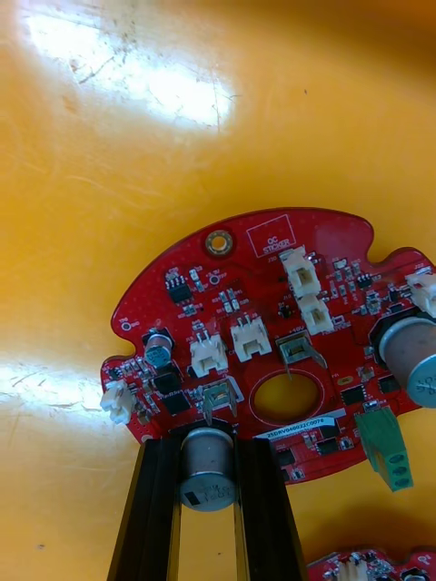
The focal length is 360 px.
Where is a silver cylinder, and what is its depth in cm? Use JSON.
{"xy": [206, 468], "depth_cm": 8.9}
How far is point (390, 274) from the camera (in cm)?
8.6
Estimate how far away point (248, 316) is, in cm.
9.0
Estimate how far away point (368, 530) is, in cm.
12.4
